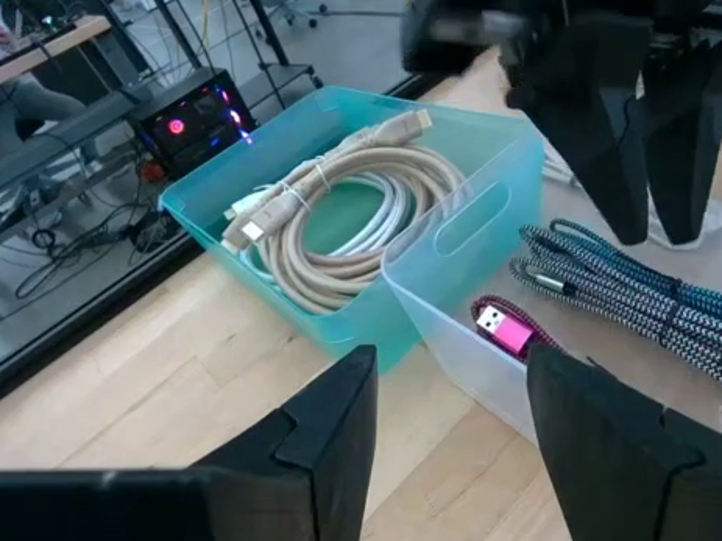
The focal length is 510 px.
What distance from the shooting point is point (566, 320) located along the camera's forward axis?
0.274 meters

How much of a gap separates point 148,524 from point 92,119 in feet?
9.242

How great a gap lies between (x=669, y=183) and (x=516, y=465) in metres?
0.141

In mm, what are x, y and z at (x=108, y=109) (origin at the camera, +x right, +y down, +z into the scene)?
(-1189, -761, 2485)

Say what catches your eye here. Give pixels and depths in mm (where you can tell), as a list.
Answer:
- table [446, 441]: 251 mm
- pink plug [501, 321]: 260 mm
- beige cable coil [345, 208]

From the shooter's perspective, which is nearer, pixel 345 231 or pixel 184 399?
pixel 184 399

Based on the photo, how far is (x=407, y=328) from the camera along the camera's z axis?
0.947 feet

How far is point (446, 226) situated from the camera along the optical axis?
0.266 meters

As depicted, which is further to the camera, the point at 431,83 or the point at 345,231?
the point at 431,83

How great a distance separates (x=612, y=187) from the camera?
17.8 cm

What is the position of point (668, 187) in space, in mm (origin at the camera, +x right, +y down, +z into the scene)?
(121, -33, 189)

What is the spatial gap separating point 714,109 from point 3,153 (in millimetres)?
2887

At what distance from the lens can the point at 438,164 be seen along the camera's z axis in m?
0.349

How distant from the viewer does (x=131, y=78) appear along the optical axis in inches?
99.88

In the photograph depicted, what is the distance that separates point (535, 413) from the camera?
0.318 ft

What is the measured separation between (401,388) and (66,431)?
0.243 meters

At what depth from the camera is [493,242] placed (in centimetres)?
29.6

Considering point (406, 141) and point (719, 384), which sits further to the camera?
point (406, 141)
